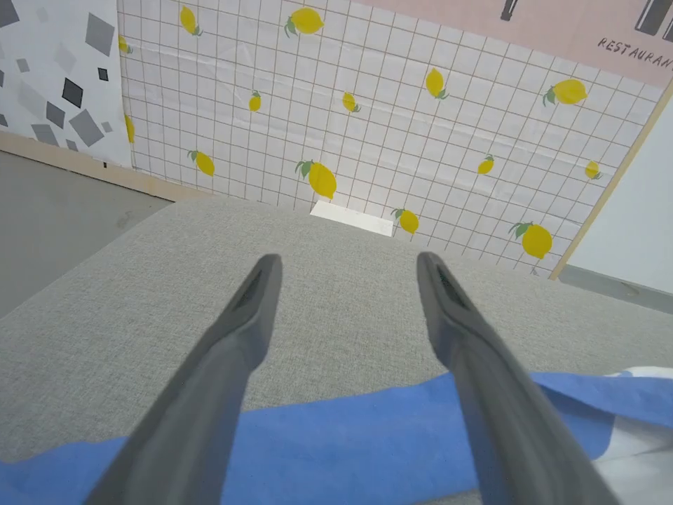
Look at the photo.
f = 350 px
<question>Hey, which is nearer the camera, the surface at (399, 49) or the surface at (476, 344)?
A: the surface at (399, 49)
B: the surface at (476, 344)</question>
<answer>B</answer>
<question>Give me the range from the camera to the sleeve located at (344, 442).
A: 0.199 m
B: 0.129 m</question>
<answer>A</answer>
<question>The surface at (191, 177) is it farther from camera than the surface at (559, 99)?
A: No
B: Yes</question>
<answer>B</answer>
